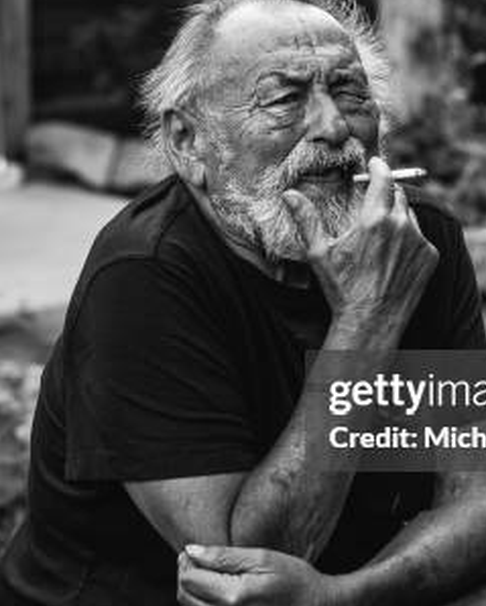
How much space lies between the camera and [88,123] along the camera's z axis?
399 inches

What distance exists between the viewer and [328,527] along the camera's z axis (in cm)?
252

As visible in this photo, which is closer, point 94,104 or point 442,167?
point 442,167

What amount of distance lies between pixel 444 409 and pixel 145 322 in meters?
0.45

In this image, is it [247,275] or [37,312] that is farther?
[37,312]

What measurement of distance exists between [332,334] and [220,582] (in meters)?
0.43

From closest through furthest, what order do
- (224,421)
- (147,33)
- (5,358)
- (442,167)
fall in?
(224,421)
(5,358)
(442,167)
(147,33)

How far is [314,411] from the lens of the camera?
252 centimetres

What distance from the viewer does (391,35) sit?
8.38 m

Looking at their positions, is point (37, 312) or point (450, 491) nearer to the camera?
point (450, 491)

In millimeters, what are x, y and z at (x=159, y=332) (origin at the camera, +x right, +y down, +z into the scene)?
(-105, 37, 2540)

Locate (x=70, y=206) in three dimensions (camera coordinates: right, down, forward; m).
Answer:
(-0.75, -0.42, 8.77)

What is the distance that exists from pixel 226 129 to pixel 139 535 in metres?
0.56

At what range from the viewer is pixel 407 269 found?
2649mm

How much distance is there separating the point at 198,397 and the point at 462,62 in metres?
6.75

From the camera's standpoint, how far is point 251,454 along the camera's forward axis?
2535mm

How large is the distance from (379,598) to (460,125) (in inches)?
240

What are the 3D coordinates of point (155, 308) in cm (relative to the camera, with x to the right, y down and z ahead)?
(-11, 1, 256)

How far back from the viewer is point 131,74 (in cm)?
967

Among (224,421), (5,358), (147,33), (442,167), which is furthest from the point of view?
(147,33)

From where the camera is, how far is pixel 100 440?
8.17 ft

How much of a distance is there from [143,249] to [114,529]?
0.36 metres

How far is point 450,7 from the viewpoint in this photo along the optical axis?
30.8ft
